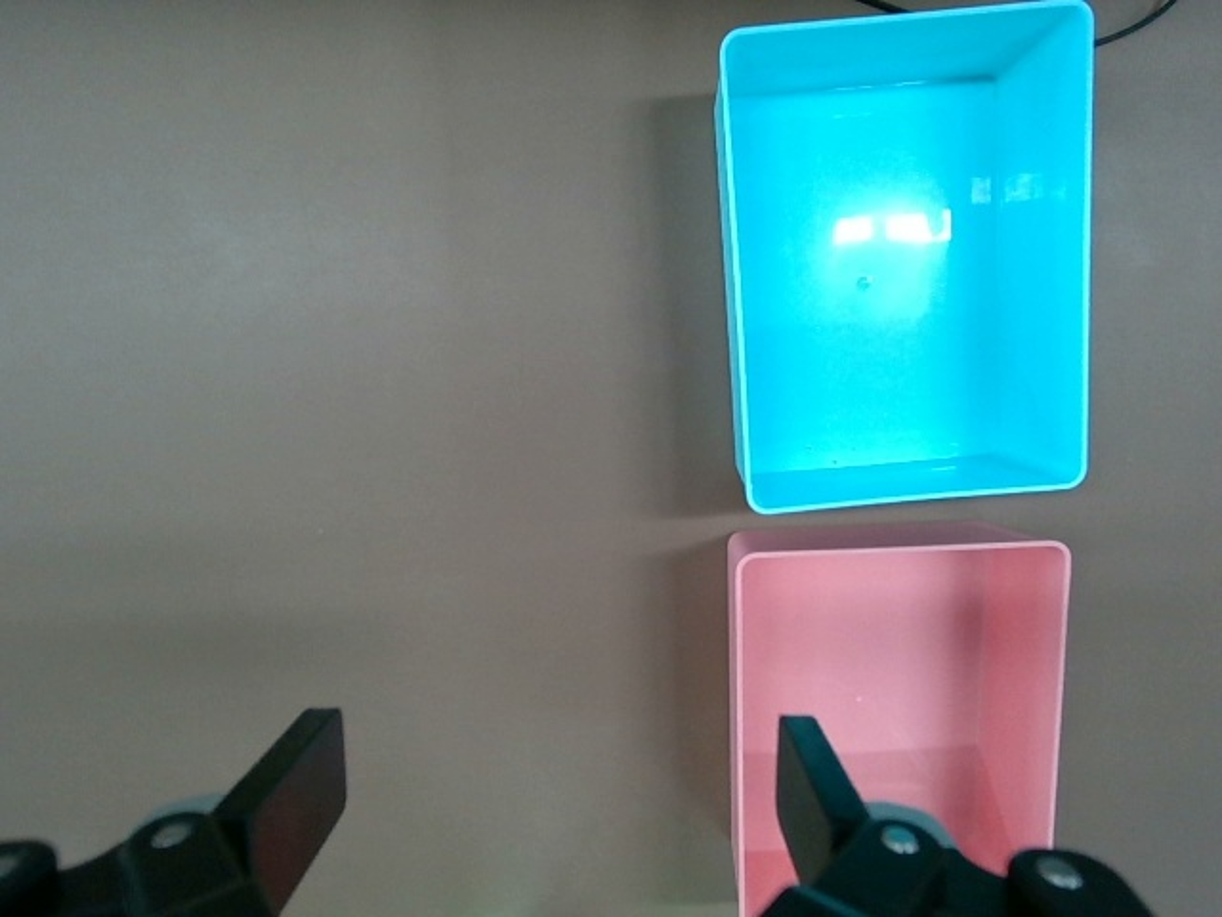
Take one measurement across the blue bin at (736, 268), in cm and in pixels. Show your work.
Actual size ~ 24.7 cm
Edges: (725, 270), (1090, 245)
Size in pixels = sqrt((1090 - 725)**2 + (270 - 245)**2) = 366 px
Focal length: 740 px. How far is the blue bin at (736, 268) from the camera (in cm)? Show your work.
Depth = focal length * actual size / size in pixels = 740 * 24.7 / 366 = 49.9 cm
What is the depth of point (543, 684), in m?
0.64
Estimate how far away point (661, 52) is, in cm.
56.9
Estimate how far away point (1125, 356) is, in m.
0.60
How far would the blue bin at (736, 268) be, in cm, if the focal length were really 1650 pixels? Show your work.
Depth = focal length * actual size / size in pixels = 1650 * 24.7 / 366 = 111.4 cm
